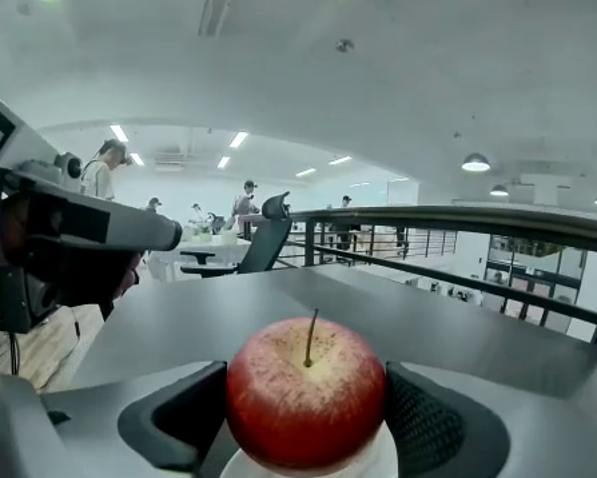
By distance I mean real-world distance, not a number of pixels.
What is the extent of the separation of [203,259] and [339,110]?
3125mm

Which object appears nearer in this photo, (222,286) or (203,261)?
(222,286)

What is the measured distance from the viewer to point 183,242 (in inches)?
75.53

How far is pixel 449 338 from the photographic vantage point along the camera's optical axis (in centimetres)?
29.1

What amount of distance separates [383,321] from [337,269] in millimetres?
456

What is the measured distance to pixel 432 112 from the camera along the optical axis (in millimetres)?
3242

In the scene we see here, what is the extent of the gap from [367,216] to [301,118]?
8.709 ft

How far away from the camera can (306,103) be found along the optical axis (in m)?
2.804

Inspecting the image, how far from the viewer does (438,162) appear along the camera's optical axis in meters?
4.362

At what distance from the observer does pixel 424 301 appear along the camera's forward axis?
0.472 m

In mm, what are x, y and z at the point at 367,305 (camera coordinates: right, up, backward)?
(171, -161, -459)

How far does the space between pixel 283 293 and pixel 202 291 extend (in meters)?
0.229

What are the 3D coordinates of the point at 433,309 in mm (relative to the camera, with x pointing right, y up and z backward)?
(337, -168, -421)

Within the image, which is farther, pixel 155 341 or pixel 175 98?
pixel 175 98

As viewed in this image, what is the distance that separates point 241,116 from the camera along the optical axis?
2.513 m

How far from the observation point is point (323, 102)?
2894mm

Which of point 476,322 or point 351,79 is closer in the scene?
point 476,322
